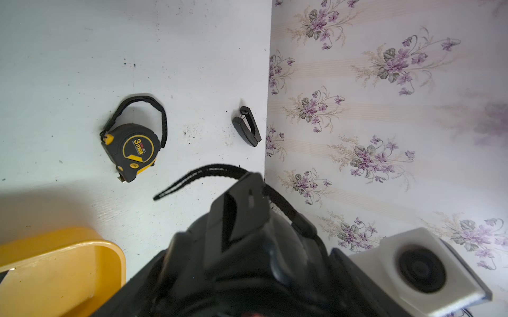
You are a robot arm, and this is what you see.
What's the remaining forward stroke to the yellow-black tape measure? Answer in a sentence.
The approach-axis offset between the TCP and the yellow-black tape measure is 6.2 inches.

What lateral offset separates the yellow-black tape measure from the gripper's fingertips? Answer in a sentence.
Relative to the jaws, the side-to-side position of the yellow-black tape measure is 6.3 inches to the left.

